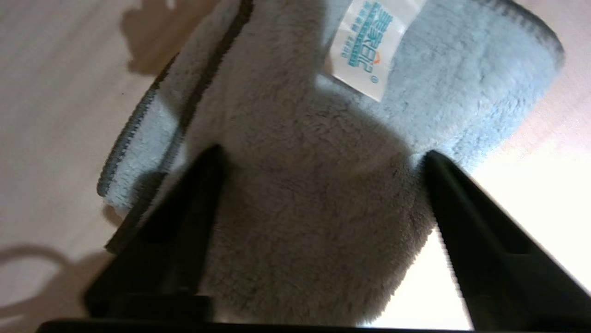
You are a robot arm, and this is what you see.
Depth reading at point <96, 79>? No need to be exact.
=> 12 cm
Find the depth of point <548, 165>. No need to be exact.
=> 13 cm
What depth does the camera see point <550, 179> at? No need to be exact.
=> 13 cm
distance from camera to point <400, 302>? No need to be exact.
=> 14 cm
